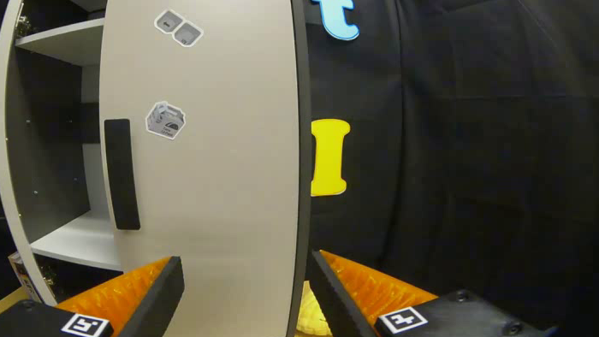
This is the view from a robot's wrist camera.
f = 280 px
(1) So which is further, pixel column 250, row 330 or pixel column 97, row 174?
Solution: pixel column 97, row 174
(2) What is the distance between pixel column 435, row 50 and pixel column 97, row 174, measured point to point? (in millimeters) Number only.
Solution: 1250
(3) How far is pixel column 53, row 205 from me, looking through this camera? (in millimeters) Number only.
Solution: 404
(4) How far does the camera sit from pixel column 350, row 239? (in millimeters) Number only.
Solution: 1162
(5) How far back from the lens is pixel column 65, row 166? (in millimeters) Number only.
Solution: 460
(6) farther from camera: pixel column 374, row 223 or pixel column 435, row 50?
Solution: pixel column 374, row 223
